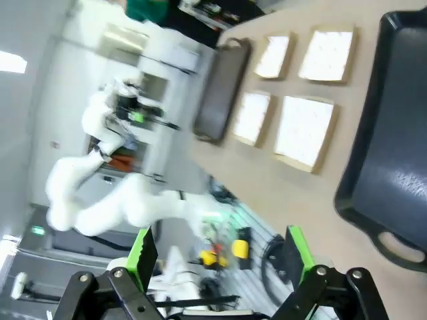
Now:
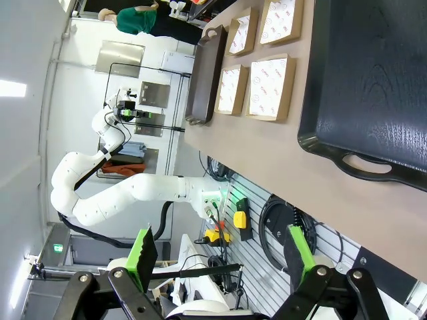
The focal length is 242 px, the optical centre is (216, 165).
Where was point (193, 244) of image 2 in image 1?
[184, 260]
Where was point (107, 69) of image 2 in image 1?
[107, 53]
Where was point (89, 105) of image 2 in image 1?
[84, 89]
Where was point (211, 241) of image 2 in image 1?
[207, 263]
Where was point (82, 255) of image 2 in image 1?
[62, 241]
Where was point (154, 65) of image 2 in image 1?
[156, 56]
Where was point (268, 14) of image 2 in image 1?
[311, 44]
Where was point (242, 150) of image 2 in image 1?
[260, 188]
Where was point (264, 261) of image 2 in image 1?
[261, 293]
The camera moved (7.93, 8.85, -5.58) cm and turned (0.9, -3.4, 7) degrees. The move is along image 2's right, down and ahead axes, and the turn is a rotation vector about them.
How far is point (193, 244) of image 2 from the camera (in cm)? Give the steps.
Match in image 1: (184, 260)
Lens distortion: too large to triangulate
Depth ≈ 117.5 cm
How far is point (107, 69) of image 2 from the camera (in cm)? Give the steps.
Match in image 1: (107, 53)
Lens distortion: too large to triangulate
Depth ≈ 357.1 cm
